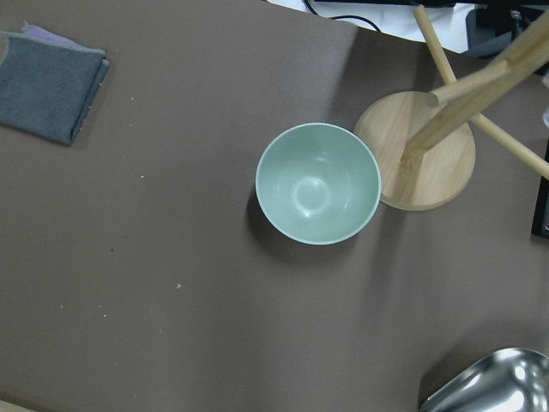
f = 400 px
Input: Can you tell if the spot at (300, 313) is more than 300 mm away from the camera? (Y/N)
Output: Y
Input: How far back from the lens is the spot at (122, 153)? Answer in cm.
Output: 48.3 cm
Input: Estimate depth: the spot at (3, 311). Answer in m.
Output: 0.447 m
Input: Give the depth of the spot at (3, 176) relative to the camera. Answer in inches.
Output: 18.7 in
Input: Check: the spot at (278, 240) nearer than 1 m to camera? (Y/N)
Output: Y
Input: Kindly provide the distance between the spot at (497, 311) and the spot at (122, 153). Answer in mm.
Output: 481 mm
